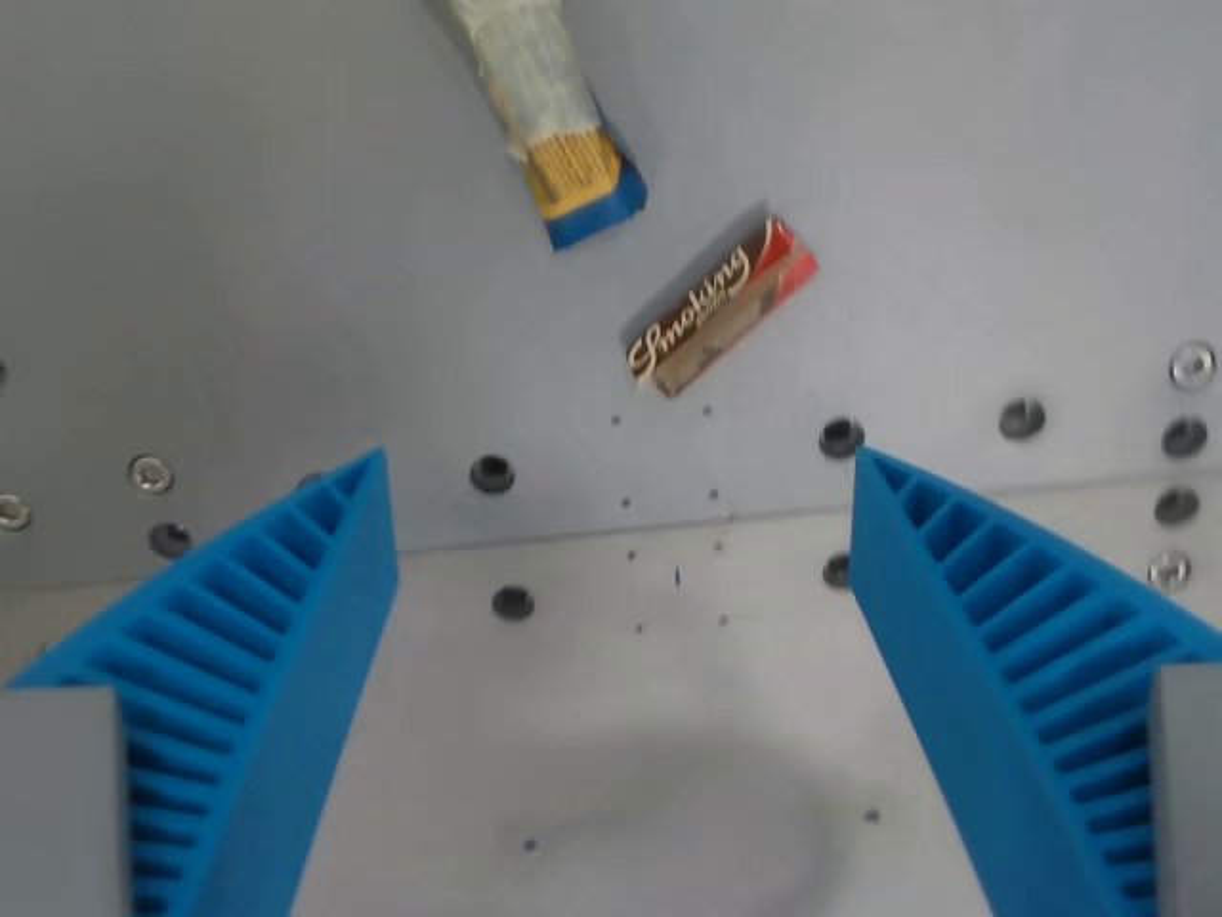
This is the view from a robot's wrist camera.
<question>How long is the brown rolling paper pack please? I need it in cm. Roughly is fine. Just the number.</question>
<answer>8</answer>
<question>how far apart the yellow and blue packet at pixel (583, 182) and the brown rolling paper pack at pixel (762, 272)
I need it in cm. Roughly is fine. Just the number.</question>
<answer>7</answer>
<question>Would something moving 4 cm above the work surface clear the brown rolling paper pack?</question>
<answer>Yes.</answer>
